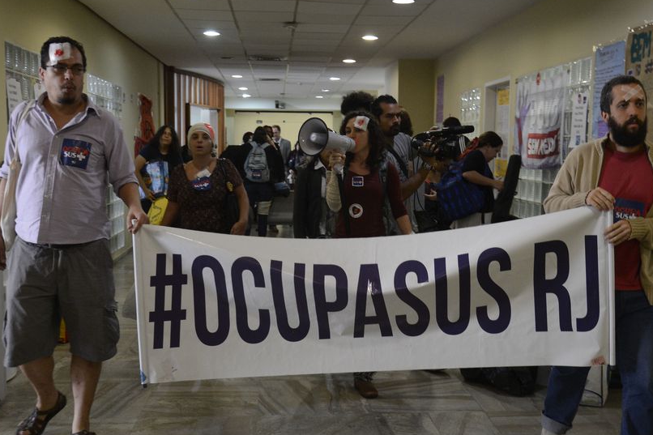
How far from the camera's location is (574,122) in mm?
5005

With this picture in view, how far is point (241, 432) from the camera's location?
2.94 meters

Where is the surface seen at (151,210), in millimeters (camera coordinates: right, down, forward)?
(-1164, -49, 4513)

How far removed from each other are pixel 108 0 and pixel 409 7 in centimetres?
275

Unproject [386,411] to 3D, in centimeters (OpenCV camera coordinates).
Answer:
(28, 91, 317)

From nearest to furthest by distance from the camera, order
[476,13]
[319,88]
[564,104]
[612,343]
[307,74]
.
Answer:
[612,343], [564,104], [476,13], [307,74], [319,88]

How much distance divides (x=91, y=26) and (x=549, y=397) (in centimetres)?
571

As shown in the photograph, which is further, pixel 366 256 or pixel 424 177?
pixel 424 177

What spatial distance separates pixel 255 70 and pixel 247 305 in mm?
10039

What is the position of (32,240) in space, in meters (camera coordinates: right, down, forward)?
(-1.10, 0.09, 2.55)

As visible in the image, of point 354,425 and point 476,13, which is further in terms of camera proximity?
point 476,13

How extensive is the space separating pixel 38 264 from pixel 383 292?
1316 mm

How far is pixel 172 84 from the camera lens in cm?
1173

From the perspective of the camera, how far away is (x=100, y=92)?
22.5ft

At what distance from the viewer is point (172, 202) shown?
3.56 meters

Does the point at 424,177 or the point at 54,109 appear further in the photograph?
the point at 424,177

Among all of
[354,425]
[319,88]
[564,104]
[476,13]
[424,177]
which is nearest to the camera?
[354,425]

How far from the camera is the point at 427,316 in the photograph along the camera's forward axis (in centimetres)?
261

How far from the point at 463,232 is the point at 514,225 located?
0.64ft

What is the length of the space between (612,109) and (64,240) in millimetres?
2111

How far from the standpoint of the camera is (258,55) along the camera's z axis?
9.96 meters

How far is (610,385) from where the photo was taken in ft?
11.5

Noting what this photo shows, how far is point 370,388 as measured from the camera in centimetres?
335
